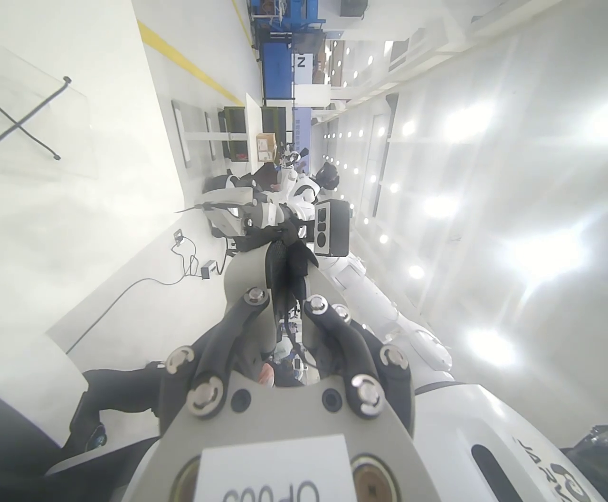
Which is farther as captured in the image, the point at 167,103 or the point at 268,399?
the point at 167,103

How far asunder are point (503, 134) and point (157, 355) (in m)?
5.48

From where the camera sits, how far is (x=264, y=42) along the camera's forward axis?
4666 millimetres

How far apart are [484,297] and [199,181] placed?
192.27 inches

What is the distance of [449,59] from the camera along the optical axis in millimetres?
4161

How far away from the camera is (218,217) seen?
215 mm

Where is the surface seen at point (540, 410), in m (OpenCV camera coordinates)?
(3.697, 2.407, 3.156)

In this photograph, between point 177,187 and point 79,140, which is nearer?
point 79,140

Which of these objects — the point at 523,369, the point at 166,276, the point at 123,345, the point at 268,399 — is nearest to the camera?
the point at 268,399

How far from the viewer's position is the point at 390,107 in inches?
213.39

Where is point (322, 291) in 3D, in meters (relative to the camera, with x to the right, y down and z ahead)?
(0.014, 0.020, 0.099)

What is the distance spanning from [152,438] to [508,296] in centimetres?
490.1

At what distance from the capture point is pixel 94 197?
295mm

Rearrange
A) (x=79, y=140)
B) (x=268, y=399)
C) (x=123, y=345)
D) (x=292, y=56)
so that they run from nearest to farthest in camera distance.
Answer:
1. (x=268, y=399)
2. (x=79, y=140)
3. (x=123, y=345)
4. (x=292, y=56)

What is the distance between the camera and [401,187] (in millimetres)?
5216

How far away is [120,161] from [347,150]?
7005 millimetres

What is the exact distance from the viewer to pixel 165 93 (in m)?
1.59

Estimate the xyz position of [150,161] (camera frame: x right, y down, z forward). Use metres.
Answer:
(-0.278, -0.173, 0.416)

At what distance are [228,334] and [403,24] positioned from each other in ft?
21.62

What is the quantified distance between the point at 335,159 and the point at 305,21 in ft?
9.94

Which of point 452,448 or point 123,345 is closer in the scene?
point 452,448

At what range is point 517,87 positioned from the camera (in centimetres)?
330.0

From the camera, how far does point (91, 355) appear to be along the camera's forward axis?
3.241 feet
